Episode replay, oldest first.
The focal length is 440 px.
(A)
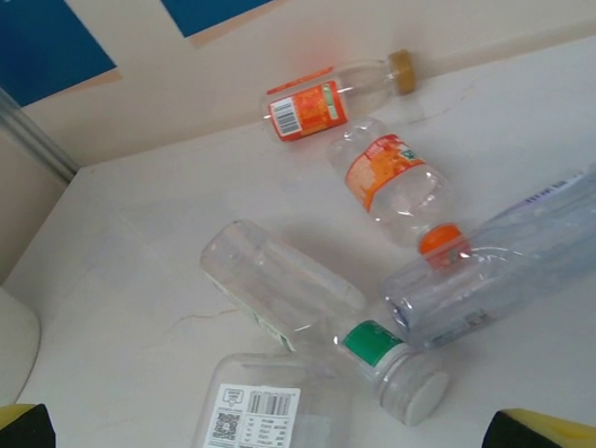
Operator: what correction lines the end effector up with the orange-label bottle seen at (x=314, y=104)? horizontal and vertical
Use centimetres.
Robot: 4.9 centimeters to the right; 2.1 centimeters up.
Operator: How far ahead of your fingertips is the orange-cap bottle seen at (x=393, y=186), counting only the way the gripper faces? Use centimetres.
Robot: Approximately 25.9 centimeters.
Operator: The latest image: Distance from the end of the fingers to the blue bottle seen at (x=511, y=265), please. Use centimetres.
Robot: Approximately 23.6 centimeters.
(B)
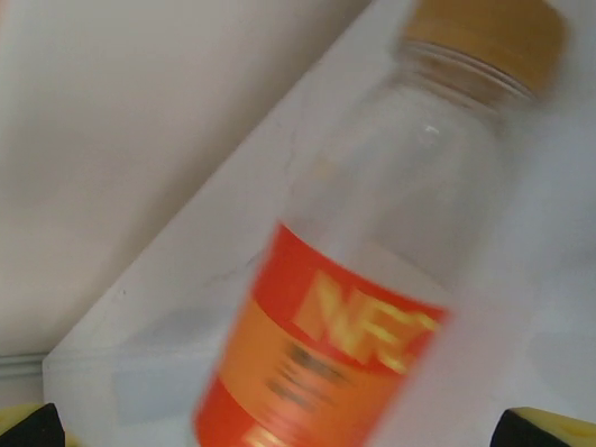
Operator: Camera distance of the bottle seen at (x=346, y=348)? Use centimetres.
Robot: Approximately 11.6 centimeters.
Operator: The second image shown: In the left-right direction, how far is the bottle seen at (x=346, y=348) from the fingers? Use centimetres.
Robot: 1.8 centimeters to the right.
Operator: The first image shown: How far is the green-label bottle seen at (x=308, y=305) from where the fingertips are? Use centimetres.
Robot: Approximately 21.2 centimeters.
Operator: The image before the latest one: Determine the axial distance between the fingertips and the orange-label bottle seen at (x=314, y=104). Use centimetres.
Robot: Approximately 41.6 centimeters.
